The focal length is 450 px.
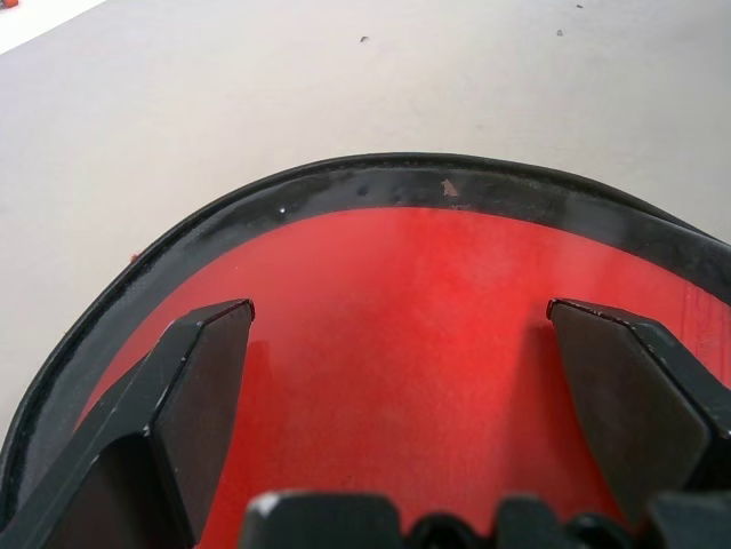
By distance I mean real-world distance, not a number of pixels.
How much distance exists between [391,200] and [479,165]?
0.03 metres

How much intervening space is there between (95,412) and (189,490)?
0.058 feet

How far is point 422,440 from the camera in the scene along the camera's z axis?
97mm

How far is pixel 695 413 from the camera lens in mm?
62

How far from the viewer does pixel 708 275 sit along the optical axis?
0.374ft

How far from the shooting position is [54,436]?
10.1 cm

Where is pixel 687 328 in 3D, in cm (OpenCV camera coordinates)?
(7.6, 1.2, 10.5)

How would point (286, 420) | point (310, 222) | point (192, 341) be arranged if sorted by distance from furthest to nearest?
1. point (310, 222)
2. point (286, 420)
3. point (192, 341)

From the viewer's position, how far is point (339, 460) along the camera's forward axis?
97mm

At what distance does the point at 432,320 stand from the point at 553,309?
2.9 centimetres

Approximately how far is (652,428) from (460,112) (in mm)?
139

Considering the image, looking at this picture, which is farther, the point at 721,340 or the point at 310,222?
the point at 310,222

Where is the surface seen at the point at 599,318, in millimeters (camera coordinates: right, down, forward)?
(44, 8, 85)

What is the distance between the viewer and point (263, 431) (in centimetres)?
10.0

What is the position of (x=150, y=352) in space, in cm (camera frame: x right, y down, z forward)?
(-3.4, 1.2, 7.1)

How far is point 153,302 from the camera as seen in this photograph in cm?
12.2

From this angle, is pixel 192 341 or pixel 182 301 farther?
pixel 182 301

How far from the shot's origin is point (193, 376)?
0.07 meters

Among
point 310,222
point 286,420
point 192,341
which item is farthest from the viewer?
point 310,222

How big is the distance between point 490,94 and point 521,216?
0.238ft

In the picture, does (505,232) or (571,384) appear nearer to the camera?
(571,384)

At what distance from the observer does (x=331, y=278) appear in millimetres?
125

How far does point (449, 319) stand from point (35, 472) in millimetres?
101
